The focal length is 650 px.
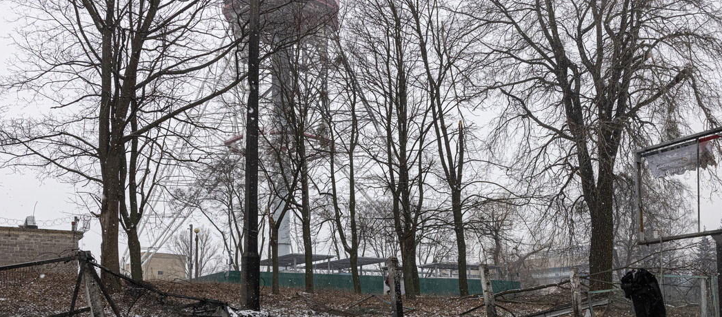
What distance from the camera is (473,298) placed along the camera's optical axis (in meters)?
19.1

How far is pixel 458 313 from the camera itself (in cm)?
1448

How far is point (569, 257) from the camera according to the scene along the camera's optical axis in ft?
73.5

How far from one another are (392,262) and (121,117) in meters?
7.20

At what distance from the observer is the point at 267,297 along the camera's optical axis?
52.4 ft

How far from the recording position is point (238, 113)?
1783cm

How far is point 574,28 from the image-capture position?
718 inches

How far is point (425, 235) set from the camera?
2119cm

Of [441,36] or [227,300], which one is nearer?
[227,300]

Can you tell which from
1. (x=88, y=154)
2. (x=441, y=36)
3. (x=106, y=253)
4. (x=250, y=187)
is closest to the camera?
(x=250, y=187)

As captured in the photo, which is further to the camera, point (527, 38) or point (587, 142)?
point (527, 38)

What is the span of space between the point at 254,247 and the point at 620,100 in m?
10.6

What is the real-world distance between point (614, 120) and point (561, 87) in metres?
2.82

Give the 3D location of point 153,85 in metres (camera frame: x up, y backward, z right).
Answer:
(1.98, -17.74, -5.64)

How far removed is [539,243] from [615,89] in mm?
5821

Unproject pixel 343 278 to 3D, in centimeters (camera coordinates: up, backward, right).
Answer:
(-682, -3725, -102)

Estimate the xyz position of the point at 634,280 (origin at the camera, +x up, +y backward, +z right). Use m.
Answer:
(-1.21, -6.49, 2.71)

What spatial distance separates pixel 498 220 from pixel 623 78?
5209 millimetres

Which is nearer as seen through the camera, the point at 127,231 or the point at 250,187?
the point at 250,187

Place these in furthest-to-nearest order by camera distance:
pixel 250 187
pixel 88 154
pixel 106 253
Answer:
pixel 88 154 → pixel 106 253 → pixel 250 187

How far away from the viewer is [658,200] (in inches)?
637

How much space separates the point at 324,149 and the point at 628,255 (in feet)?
71.2

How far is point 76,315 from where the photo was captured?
26.6ft
